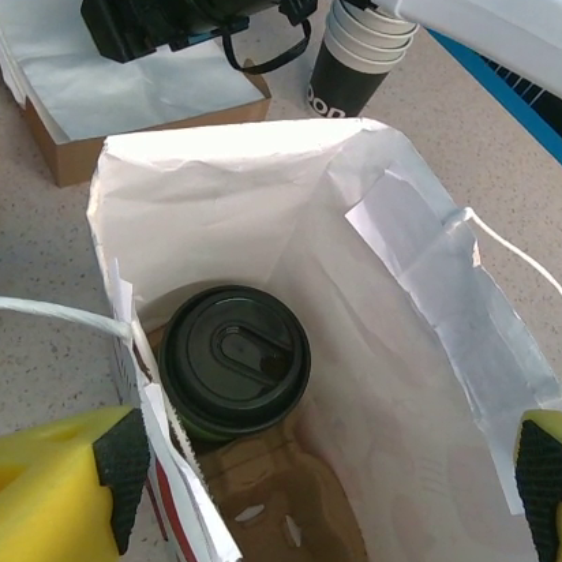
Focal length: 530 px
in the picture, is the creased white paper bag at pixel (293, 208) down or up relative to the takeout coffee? Up.
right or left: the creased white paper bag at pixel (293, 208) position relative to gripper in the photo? Left.
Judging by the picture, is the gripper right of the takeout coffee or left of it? Right.
